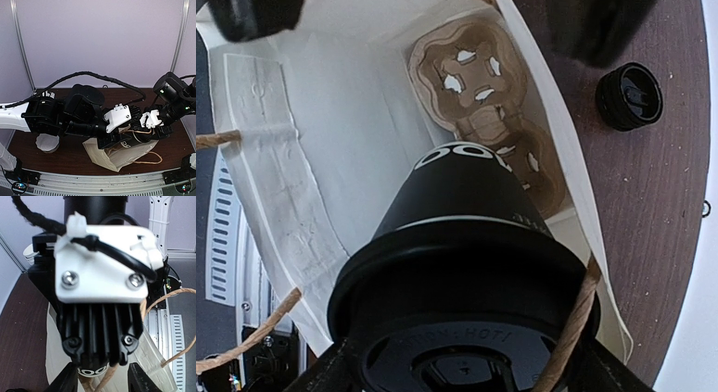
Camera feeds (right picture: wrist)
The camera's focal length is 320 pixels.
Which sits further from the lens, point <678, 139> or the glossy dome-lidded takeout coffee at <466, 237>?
Point <678, 139>
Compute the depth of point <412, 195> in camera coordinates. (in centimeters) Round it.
About 11 cm
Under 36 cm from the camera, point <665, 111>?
No
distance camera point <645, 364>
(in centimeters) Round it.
About 51 cm
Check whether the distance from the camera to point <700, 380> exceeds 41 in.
No
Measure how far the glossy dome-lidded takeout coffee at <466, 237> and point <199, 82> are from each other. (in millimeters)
About 362 mm
